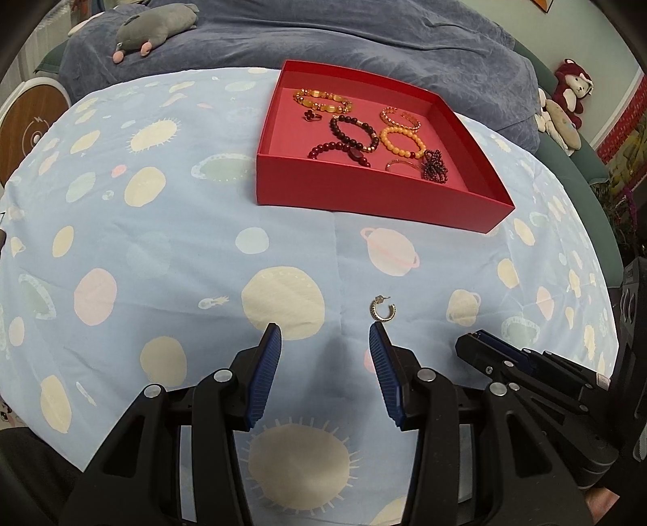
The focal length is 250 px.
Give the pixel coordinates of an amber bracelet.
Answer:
(323, 98)

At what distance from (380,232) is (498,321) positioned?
14.0cm

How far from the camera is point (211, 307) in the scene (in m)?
0.146

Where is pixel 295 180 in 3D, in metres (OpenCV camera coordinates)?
(-0.020, -0.057, 0.167)

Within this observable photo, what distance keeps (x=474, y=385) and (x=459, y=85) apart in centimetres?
107.8

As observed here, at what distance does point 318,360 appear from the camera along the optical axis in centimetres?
14.5

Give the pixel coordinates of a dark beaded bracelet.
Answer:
(356, 131)

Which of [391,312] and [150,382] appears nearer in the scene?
[150,382]

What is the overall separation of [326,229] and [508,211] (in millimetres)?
183

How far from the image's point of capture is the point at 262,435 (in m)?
0.116

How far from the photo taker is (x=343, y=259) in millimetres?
181

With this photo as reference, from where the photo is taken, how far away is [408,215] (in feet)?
0.675

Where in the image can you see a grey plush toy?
(155,26)

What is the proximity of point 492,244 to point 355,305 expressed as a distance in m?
0.181

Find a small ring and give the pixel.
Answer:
[311, 116]

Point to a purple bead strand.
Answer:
(434, 164)

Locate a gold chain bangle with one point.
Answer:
[400,117]

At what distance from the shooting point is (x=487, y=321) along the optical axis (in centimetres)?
18.2

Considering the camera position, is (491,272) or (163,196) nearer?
(163,196)

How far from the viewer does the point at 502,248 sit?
229 millimetres

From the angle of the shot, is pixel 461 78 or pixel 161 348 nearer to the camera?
pixel 161 348

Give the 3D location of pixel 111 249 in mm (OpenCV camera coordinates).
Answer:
(-169, -11, 145)

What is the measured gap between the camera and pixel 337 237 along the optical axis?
18.9 cm
